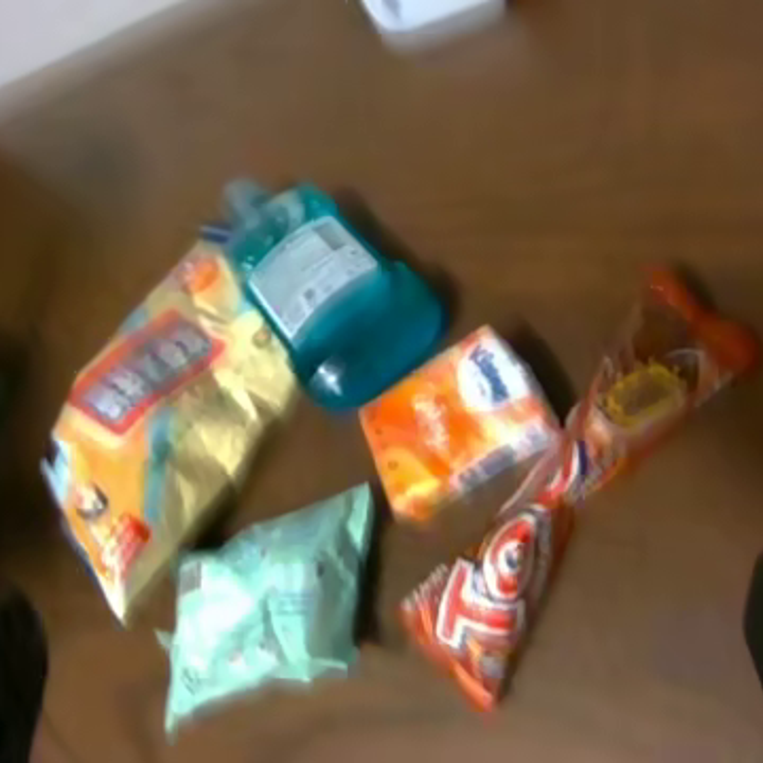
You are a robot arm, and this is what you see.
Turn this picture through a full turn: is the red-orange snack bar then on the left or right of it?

right

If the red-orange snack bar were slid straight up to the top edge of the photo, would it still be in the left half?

no

